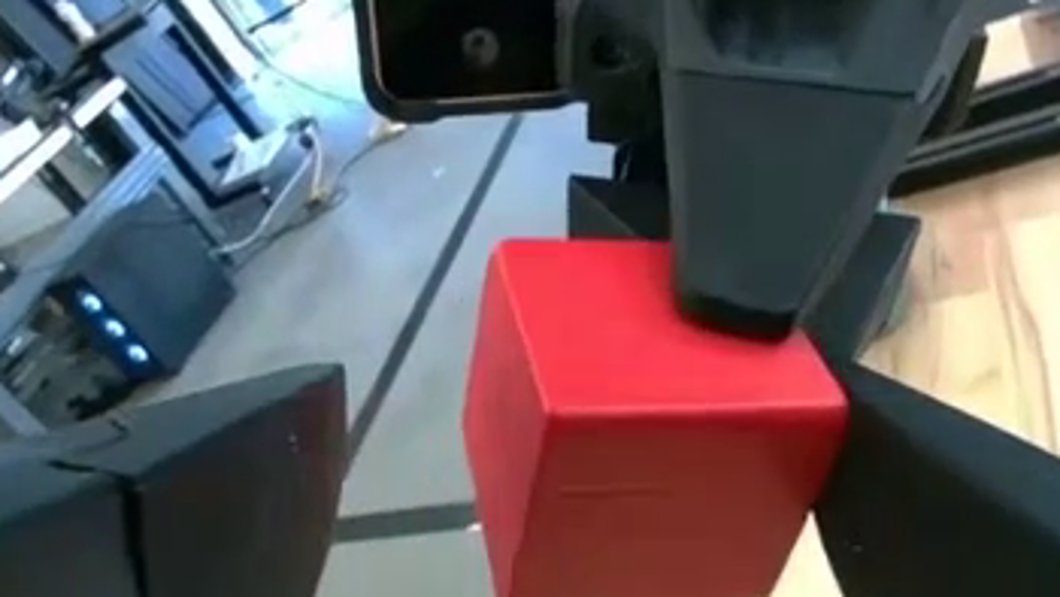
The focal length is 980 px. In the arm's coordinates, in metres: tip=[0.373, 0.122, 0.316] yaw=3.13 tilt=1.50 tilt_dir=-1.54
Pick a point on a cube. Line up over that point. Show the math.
Cube: pixel (646, 434)
Where the gripper would land: (563, 406)
Offset right in the picture ≈ 0.009 m
Offset up in the picture ≈ -0.017 m
Picture right, in the arm's axes = (cos(yaw), sin(yaw)) = (cos(3.13), sin(3.13)) = (-1.000, 0.012)
Picture up, in the arm's axes = (-sin(yaw), cos(yaw)) = (-0.012, -1.000)
Move = offset right × picture right + offset up × picture up = 0.009 × (-1.000, 0.012) + (-0.017) × (-0.012, -1.000) = (-0.009, 0.017) m
Target = tip + move = (0.373, 0.122) + (-0.009, 0.017) = (0.364, 0.139) m
Length of the move = √((-0.009)² + 0.017²) = 0.019 m
Already lined up (within 0.02 m)? 0.019 < 0.02, so yes
